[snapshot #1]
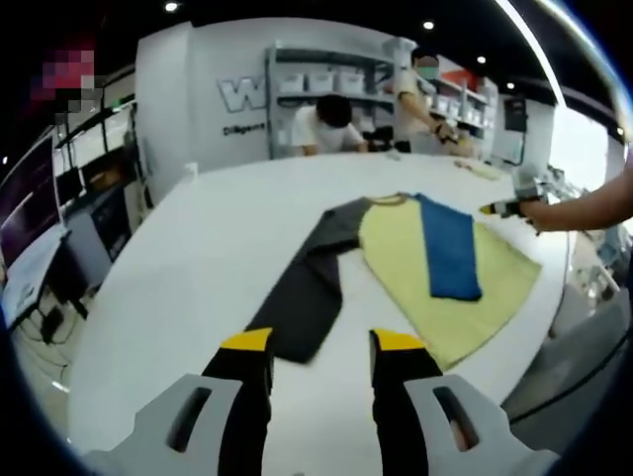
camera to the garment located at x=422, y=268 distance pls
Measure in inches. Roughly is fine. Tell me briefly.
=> 12 inches.
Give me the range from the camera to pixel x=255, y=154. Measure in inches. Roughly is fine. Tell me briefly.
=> Around 97 inches.
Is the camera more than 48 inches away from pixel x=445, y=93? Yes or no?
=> yes
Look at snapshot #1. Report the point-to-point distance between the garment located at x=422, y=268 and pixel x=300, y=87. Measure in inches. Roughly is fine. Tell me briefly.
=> Roughly 87 inches in a straight line.
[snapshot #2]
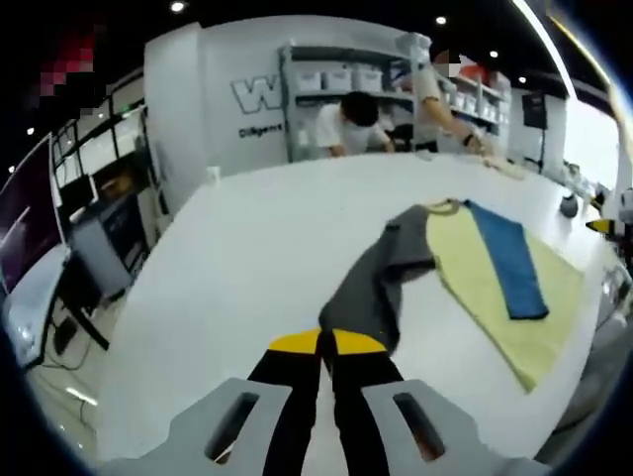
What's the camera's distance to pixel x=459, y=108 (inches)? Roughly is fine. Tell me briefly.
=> 86 inches.
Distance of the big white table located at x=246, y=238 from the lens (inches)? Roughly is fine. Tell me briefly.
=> 16 inches from the camera.
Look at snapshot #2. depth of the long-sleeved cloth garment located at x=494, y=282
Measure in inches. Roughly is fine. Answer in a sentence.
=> I'd estimate 9 inches.
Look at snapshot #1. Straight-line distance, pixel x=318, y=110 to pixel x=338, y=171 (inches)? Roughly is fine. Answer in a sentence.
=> I get 22 inches.
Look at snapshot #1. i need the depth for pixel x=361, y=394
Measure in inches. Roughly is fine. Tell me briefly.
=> Roughly 6 inches.
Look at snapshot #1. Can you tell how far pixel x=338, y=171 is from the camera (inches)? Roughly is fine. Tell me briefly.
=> Around 32 inches.
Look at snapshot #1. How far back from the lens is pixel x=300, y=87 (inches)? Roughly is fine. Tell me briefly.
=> Somewhere near 69 inches.
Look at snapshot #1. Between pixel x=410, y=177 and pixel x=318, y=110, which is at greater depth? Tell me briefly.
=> pixel x=318, y=110
